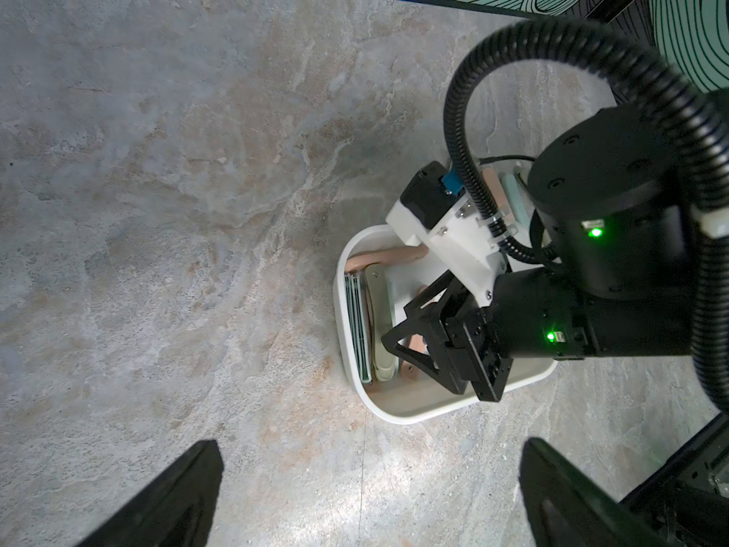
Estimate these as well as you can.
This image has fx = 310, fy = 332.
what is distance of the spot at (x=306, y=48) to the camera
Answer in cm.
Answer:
37.5 cm.
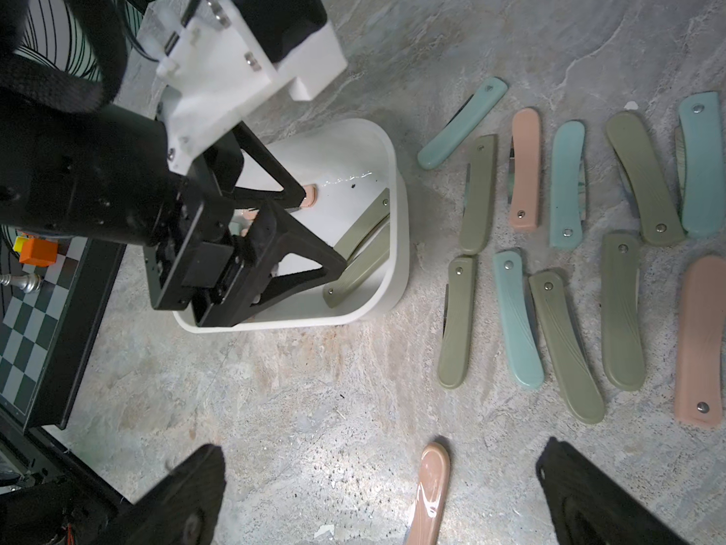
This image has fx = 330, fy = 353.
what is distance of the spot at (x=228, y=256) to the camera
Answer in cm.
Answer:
15.7 cm.
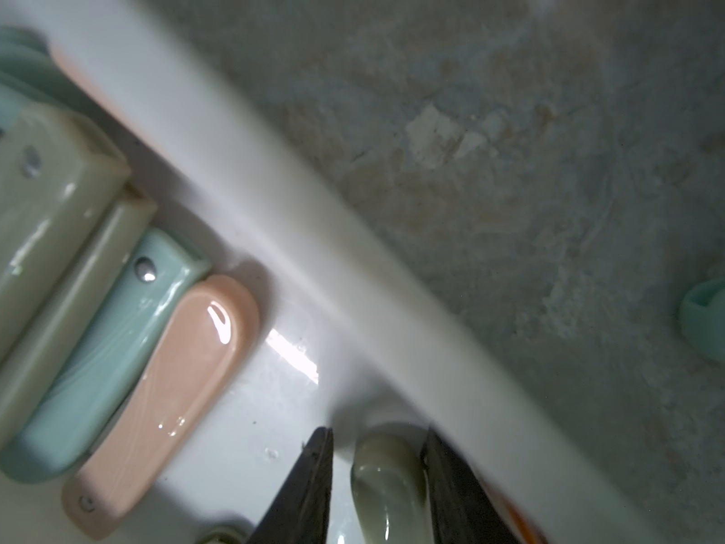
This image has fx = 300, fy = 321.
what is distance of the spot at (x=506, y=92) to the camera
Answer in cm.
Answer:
7.7 cm.
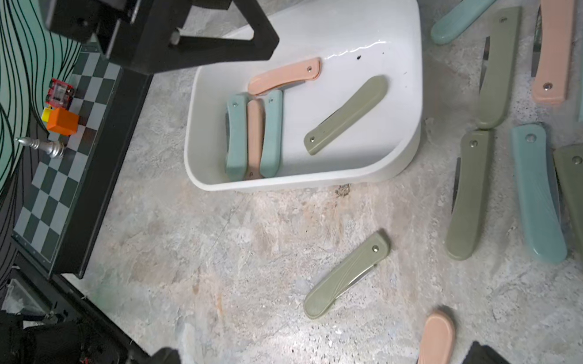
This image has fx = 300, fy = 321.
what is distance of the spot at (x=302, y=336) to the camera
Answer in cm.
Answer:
27.7 cm.
